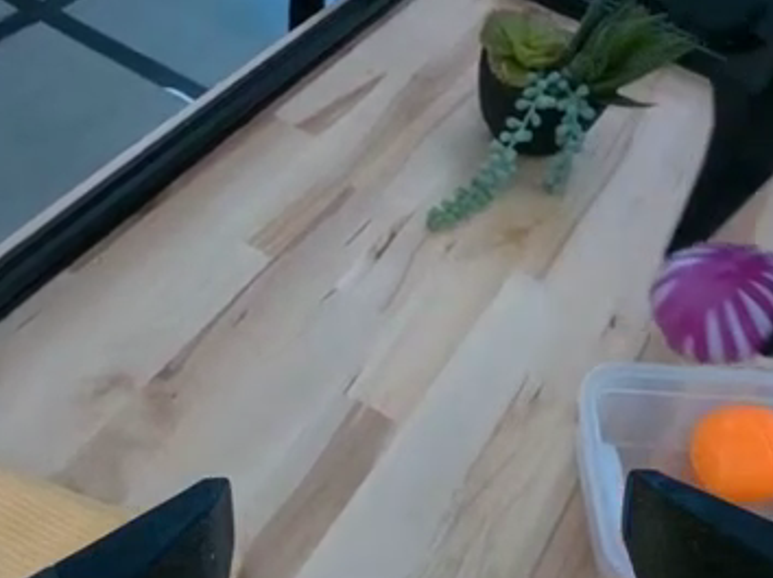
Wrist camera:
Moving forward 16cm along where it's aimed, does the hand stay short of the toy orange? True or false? True
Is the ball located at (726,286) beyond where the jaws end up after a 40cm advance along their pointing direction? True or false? False
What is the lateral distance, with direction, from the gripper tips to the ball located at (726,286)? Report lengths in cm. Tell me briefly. Should be 13.3cm to the right.
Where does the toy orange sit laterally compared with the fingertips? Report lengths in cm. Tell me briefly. Estimate: 18.8cm to the right.
